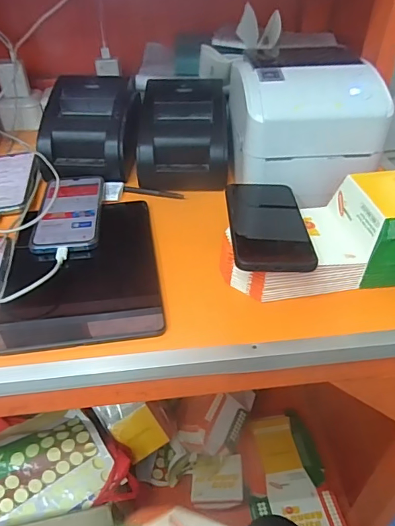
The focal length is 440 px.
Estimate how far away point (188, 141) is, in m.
0.595
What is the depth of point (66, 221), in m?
0.567
